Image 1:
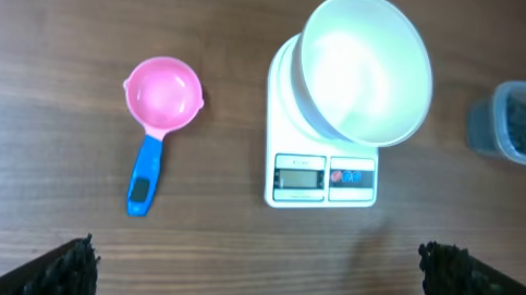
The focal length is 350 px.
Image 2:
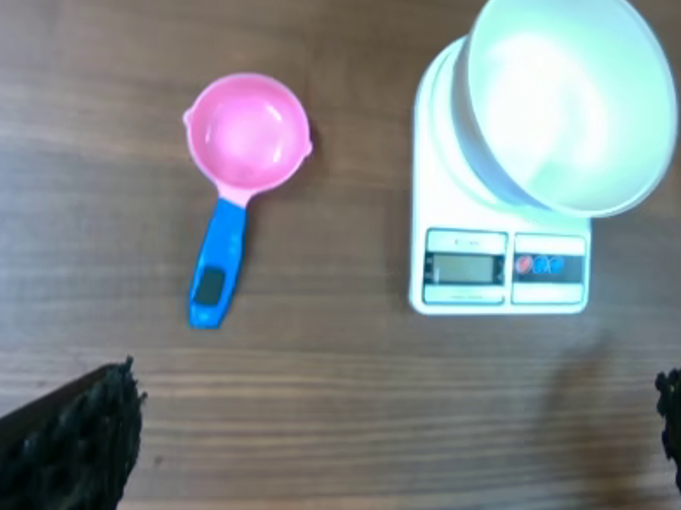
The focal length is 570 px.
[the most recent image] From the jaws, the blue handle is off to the left as seen in the photo.
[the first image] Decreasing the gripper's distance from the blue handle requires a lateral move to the left.
